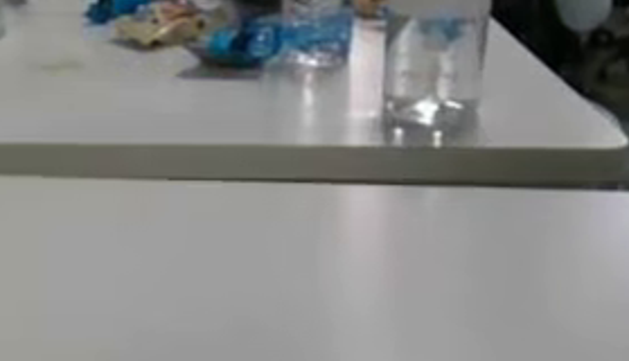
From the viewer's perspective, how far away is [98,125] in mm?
502

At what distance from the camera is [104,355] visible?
27.6 centimetres

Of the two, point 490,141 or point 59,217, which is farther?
point 490,141

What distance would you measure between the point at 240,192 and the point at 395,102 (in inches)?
5.89

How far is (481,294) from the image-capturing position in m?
0.315

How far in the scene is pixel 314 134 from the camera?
19.11 inches

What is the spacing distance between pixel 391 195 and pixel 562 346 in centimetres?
14.6

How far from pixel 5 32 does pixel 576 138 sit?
547 mm

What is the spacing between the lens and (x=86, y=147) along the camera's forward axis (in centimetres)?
47.0

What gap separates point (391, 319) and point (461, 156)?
191 mm

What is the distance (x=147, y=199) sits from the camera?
1.301ft

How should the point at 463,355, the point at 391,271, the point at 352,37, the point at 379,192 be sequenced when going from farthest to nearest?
the point at 352,37 → the point at 379,192 → the point at 391,271 → the point at 463,355

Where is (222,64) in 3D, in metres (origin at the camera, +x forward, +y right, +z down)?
(0.636, -0.076, -0.094)

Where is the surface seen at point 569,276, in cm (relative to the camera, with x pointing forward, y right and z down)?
(32.9, 11.6, 4.3)

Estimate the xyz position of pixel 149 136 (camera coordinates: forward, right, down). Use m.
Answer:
(0.479, -0.103, -0.026)

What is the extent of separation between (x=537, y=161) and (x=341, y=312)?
216 millimetres

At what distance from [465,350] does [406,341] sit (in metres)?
0.023

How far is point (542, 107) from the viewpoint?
0.532m

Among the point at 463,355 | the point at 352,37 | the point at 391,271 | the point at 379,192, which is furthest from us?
the point at 352,37

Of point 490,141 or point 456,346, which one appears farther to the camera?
point 490,141

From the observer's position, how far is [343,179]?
472mm

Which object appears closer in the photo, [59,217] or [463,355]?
[463,355]

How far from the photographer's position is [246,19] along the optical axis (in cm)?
73.9
